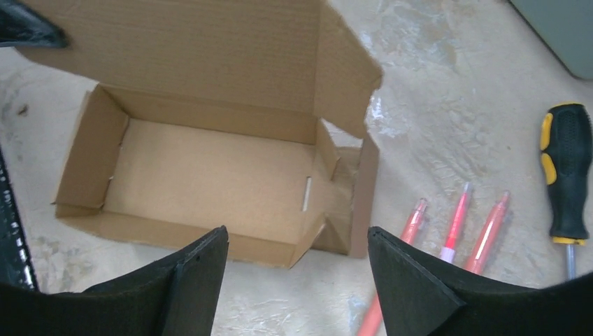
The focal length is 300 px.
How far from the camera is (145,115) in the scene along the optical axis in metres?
0.286

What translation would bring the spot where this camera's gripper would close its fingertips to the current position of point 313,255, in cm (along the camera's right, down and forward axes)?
(1.1, 4.1, 9.9)

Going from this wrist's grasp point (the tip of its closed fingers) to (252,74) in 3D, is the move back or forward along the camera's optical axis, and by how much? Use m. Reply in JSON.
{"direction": "forward", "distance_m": 0.047}

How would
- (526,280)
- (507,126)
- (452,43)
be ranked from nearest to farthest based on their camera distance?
(526,280) → (507,126) → (452,43)

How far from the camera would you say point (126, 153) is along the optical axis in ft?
0.963

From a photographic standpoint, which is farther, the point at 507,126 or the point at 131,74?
the point at 507,126

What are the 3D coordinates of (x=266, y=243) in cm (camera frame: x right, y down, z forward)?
(-3.0, 5.9, 25.1)

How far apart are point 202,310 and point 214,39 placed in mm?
146

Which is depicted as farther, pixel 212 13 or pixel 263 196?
pixel 263 196

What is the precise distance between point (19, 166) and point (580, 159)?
1.682 ft

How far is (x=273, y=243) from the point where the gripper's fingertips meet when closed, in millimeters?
112

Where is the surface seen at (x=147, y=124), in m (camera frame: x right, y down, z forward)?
(-0.153, -0.048, 0.300)

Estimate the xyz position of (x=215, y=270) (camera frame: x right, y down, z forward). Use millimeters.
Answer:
(-34, 39, 119)

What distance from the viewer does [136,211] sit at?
11.16 inches

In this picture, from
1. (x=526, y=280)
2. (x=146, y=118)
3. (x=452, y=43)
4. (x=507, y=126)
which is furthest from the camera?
(x=146, y=118)

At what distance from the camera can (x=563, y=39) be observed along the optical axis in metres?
0.233

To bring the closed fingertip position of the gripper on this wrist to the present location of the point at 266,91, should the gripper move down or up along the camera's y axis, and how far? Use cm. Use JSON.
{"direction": "up", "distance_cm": 8.1}

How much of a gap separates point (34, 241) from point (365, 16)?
39.6 centimetres

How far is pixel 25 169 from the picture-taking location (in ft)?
1.061

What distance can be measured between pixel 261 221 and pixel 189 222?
68 mm

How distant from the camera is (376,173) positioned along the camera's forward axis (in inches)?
10.03

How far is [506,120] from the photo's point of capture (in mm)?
247

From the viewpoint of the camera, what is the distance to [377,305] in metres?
0.225

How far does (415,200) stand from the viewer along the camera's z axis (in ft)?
0.799

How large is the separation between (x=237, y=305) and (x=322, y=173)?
130mm

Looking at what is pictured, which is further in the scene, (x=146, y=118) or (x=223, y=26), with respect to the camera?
(x=146, y=118)

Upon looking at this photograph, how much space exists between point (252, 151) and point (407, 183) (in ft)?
0.456
